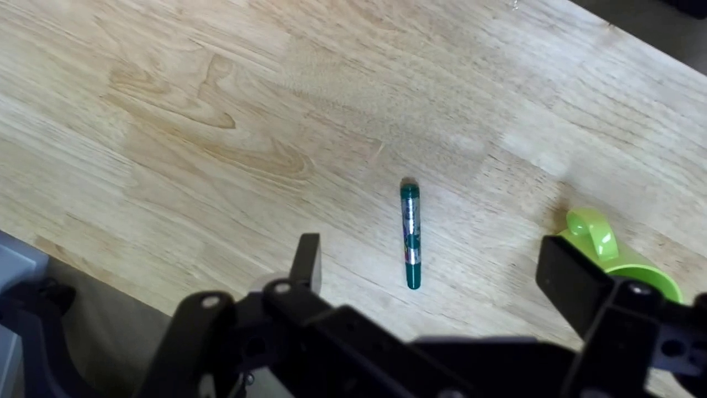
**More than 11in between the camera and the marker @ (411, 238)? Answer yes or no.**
Yes.

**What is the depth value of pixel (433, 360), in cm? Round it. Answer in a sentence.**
Seen from the camera, pixel (433, 360) lies at a depth of 8cm.

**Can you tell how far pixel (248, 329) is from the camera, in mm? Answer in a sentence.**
From the viewpoint of this photo, pixel (248, 329) is 110mm away.

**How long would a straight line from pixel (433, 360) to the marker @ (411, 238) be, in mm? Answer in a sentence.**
Taking depth into account, pixel (433, 360) and the marker @ (411, 238) are 350mm apart.

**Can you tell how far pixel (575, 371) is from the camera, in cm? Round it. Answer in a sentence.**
From the lens, pixel (575, 371) is about 8cm away.

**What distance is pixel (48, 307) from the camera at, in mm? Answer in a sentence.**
In this image, the depth of pixel (48, 307) is roughly 1256mm.

